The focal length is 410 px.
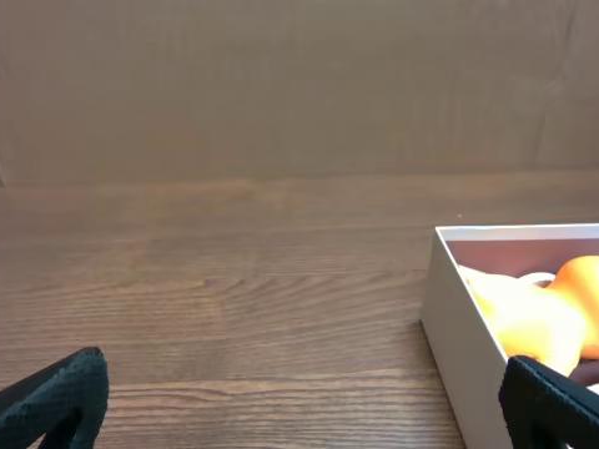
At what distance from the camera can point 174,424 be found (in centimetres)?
26.4

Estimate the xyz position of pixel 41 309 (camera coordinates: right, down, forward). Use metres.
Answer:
(-0.233, 0.077, 0.368)

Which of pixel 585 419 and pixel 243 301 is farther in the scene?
pixel 243 301

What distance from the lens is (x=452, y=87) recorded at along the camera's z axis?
1.790 ft

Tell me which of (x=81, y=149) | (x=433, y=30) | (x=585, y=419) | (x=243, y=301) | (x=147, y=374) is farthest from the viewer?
(x=81, y=149)

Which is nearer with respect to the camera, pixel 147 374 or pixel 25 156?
pixel 147 374

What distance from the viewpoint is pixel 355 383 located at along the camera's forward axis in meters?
0.287

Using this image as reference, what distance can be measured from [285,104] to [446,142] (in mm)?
238

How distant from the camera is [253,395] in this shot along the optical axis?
0.920ft

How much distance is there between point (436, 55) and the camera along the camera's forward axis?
1.723 feet

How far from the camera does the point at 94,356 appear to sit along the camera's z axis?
0.090m

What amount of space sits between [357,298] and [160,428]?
18.8cm

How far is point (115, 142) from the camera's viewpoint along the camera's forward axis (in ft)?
1.900

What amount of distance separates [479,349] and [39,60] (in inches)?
23.63

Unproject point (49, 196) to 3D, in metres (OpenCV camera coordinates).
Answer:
(-0.355, -0.040, 0.578)

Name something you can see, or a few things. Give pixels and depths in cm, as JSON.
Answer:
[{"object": "beige wall", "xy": [282, 87], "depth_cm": 54.5}, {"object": "orange toy", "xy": [587, 306], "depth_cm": 25.2}, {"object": "container wall", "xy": [456, 313], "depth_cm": 25.0}]

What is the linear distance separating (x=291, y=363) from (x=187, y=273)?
0.157 m

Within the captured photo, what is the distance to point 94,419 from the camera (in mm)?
90
